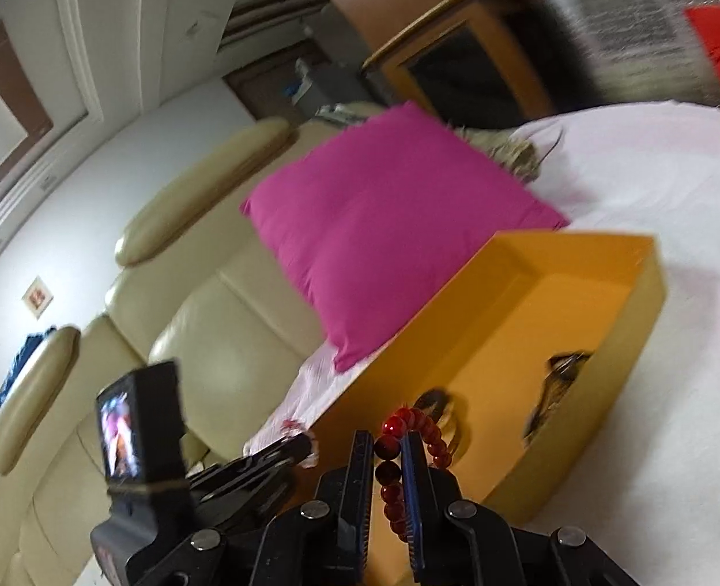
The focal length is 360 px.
- farther-by pixel <377, 159> vs pixel <609, 432>: 325 millimeters
- pixel <351, 346> range from camera: 474 millimeters
- pixel <274, 277> distance from lens: 590 millimeters
- pixel <422, 141> observed depth: 521 millimeters
- pixel <285, 250> distance from viewpoint: 520 millimeters
